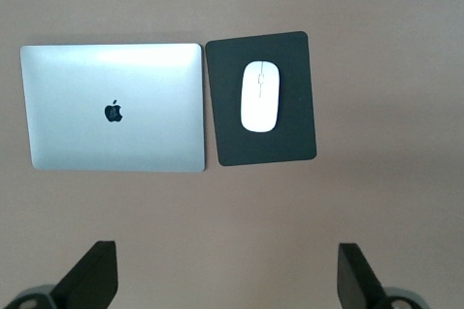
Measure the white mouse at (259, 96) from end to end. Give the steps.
Real size ≈ 11.1 cm
Edge pixels: (258, 131), (262, 62)
Apparent size = √((262 − 258)² + (131 − 62)²) = 69 px
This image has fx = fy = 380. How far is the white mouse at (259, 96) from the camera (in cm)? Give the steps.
Distance = focal length × real size ÷ apparent size = 380 × 11.1 ÷ 69 = 61.1 cm
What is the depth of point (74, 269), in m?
0.125
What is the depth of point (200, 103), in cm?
61.0
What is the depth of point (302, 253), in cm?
65.4
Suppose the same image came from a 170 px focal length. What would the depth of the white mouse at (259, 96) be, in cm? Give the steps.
Distance = focal length × real size ÷ apparent size = 170 × 11.1 ÷ 69 = 27.3 cm
